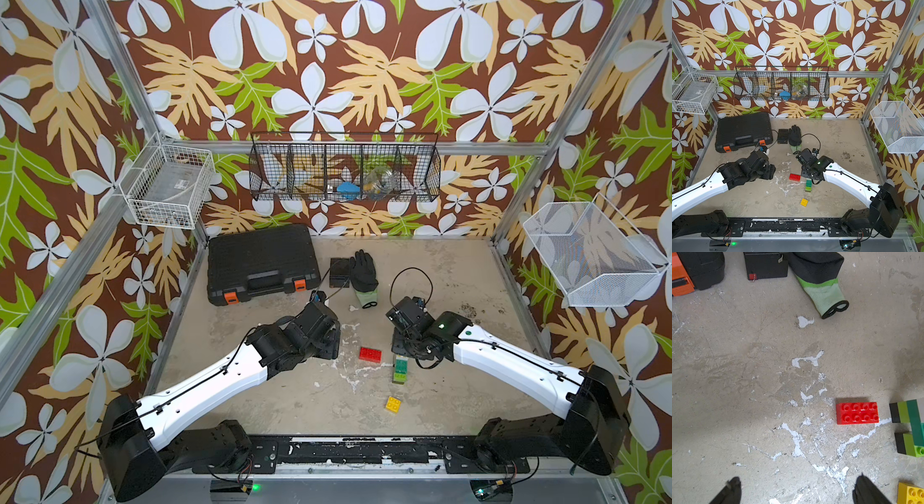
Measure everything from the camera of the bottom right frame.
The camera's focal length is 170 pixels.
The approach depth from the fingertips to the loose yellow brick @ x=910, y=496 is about 10 cm.
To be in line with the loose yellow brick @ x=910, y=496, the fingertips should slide 17 cm right.
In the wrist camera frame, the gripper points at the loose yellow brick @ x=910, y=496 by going down.
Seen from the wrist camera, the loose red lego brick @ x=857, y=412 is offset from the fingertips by 9 cm right.
